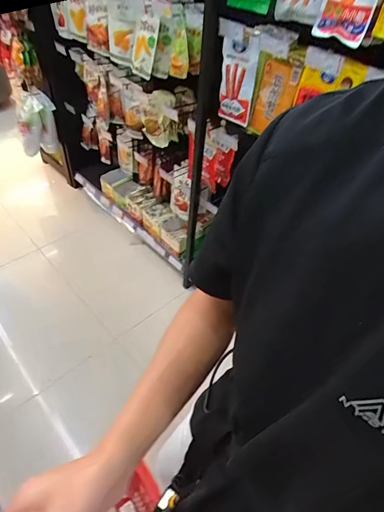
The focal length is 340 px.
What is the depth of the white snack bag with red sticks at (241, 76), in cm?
104.0
